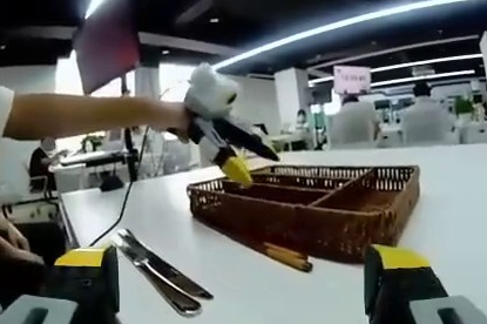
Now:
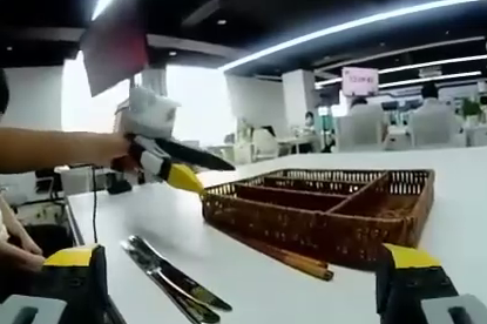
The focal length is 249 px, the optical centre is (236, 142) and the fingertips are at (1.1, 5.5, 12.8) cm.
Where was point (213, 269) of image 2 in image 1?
[198, 261]
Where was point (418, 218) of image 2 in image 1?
[398, 212]
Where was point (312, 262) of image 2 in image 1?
[293, 254]
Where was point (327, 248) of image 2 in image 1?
[308, 241]
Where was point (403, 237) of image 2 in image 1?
[381, 230]
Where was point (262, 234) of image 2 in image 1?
[245, 227]
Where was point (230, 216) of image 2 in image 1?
[216, 210]
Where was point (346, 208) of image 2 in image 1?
[328, 202]
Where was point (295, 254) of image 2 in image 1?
[276, 246]
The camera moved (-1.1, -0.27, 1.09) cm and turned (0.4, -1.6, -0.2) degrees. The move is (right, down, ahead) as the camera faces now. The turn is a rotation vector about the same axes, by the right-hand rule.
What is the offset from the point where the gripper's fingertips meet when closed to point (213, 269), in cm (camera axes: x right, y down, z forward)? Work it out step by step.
Match in image 1: (198, 261)
Lens distortion: too large to triangulate
Depth by eye ~ 24.6 cm
Right of the camera ~ -2.5 cm
Down from the camera ~ 13.9 cm
From the fingertips = (right, down, depth) - fingertips = (-2.5, 13.9, 24.6) - (1.1, 5.5, 12.8) = (-3.6, 8.4, 11.8) cm
Between the fingers? no
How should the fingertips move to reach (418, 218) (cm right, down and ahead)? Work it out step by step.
Match in image 1: (398, 212)
Lens distortion: too large to triangulate
Depth by eye ~ 19.2 cm
Right of the camera ~ 18.3 cm
Down from the camera ~ 7.7 cm
From the fingertips = (right, down, depth) - fingertips = (18.3, 7.7, 19.2) - (1.1, 5.5, 12.8) = (17.2, 2.2, 6.4) cm
Between the fingers? no
